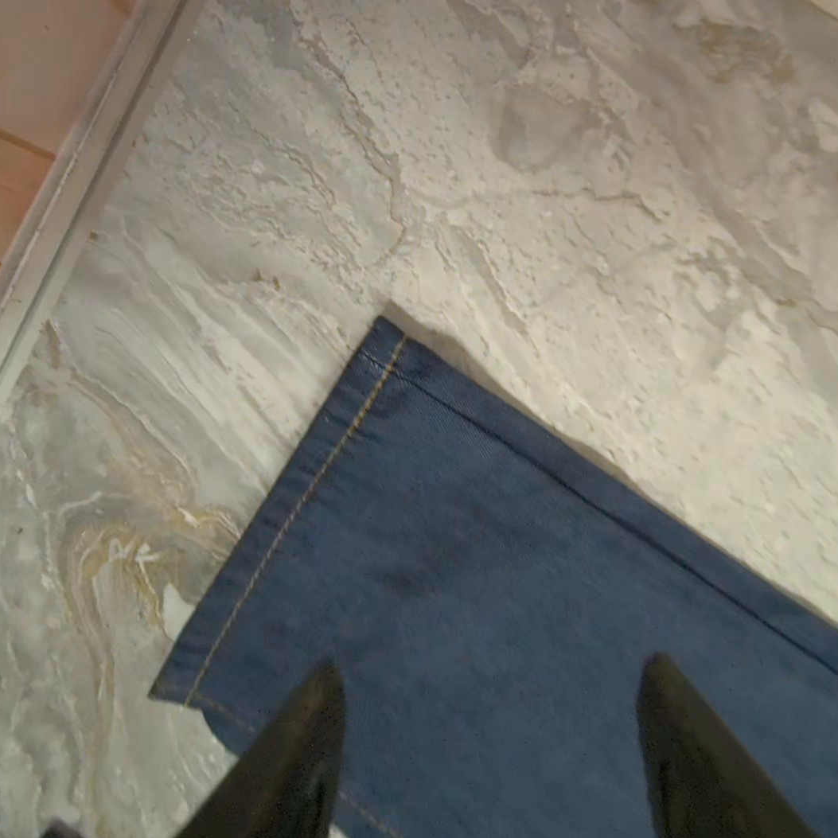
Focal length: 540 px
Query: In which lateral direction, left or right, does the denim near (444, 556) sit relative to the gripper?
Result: I'm going with left.
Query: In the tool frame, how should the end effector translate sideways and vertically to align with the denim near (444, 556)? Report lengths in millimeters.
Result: Move 18 millimeters left and 63 millimeters down.
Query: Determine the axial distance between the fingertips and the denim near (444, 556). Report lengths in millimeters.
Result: 91 millimeters ahead.
